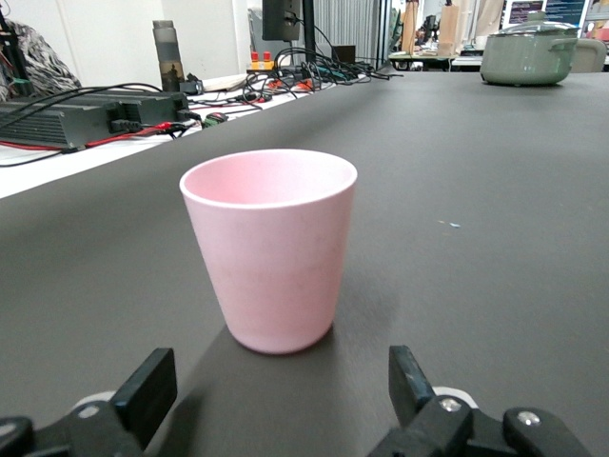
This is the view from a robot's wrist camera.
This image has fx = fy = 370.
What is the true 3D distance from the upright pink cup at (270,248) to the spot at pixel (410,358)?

6.7 centimeters

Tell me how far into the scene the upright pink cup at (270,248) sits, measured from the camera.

13.7 centimeters

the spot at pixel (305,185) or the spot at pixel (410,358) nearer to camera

the spot at pixel (410,358)

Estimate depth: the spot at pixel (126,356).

17.6 centimeters

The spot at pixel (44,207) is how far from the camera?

35.0 centimeters

